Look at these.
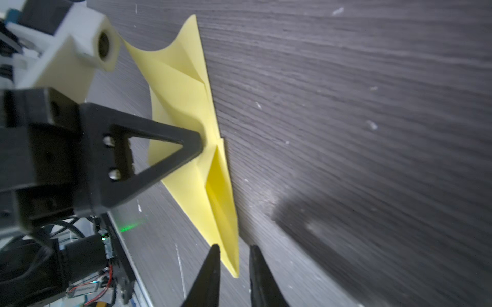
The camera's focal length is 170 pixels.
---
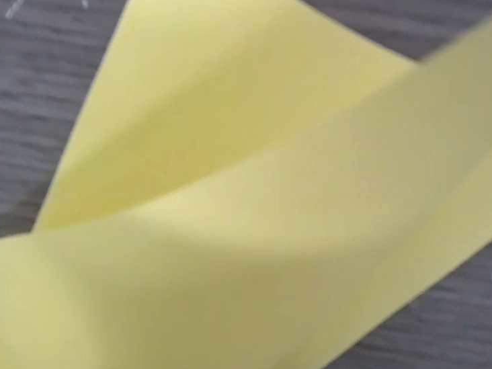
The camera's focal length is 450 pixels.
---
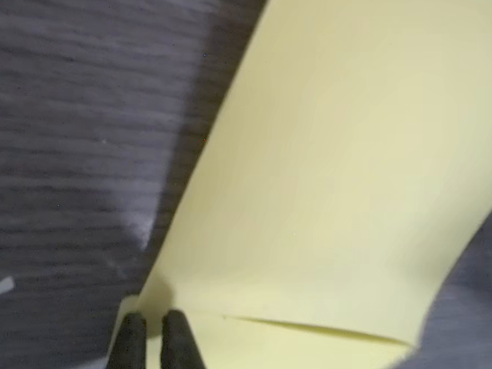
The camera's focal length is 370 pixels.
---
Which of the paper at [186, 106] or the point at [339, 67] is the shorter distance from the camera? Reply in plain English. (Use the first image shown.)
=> The point at [339, 67] is the nearer one.
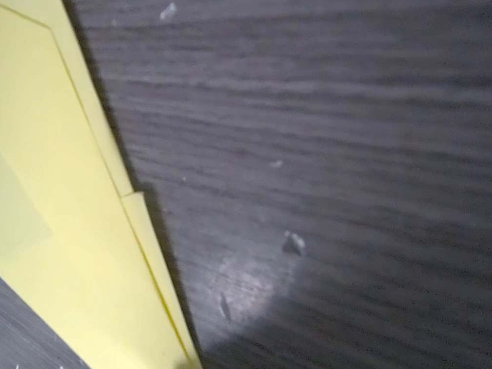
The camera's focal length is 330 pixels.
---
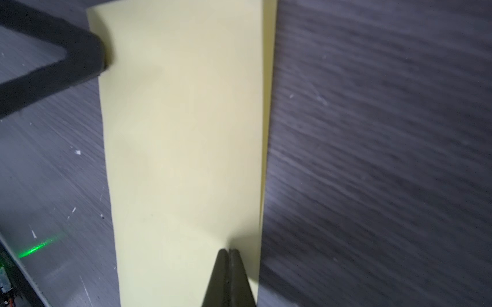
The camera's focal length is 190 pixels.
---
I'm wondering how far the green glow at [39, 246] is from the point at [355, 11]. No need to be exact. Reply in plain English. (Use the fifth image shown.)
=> Close to 35 cm.
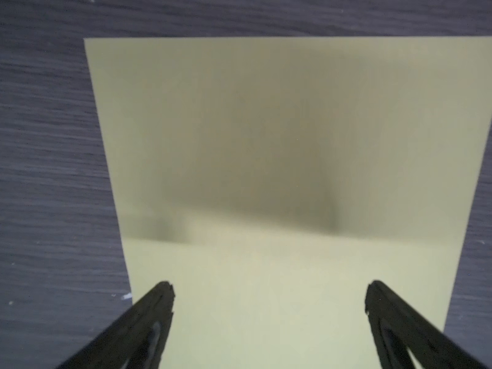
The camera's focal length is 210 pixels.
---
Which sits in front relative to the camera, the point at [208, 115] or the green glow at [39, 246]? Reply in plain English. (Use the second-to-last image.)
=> The point at [208, 115] is closer.
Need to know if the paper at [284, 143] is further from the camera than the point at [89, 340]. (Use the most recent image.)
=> Nope.
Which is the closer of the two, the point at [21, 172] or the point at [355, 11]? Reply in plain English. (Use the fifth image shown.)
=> I'd say the point at [355, 11].
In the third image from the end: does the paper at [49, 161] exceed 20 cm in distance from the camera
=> Nope.
